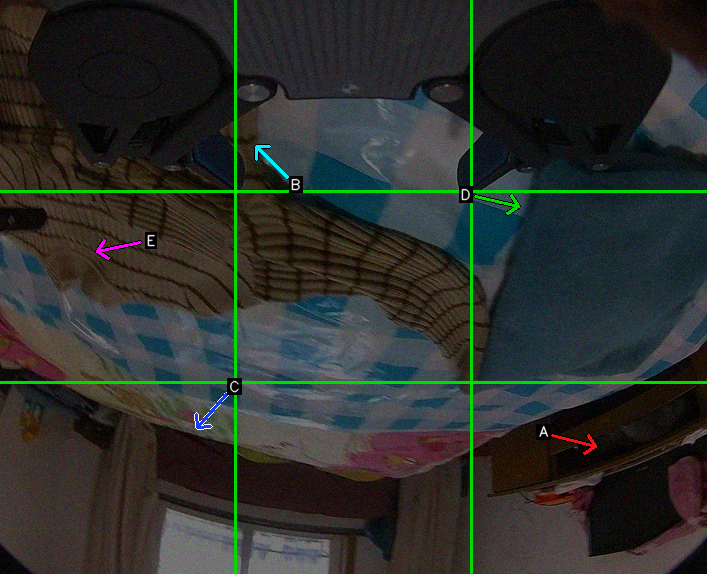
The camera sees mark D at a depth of 0.21 m.
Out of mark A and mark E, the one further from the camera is mark A.
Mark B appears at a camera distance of 0.20 m.
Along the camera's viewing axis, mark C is 0.89 m out.
